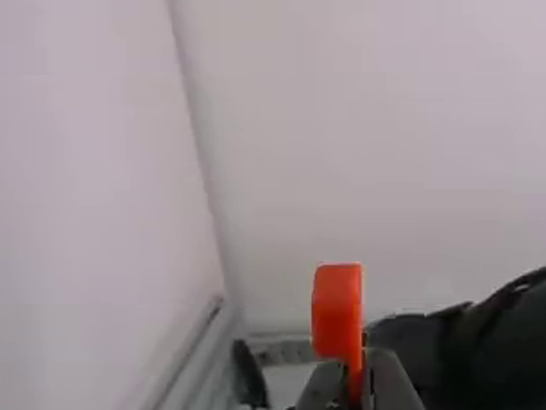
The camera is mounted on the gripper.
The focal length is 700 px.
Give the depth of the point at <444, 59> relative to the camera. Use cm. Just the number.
90.3
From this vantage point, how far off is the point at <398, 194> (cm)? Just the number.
97.7
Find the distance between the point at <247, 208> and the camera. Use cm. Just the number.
102.9
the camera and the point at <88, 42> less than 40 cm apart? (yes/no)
No
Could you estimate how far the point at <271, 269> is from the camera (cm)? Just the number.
105.0
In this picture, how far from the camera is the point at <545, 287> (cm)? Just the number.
27.8
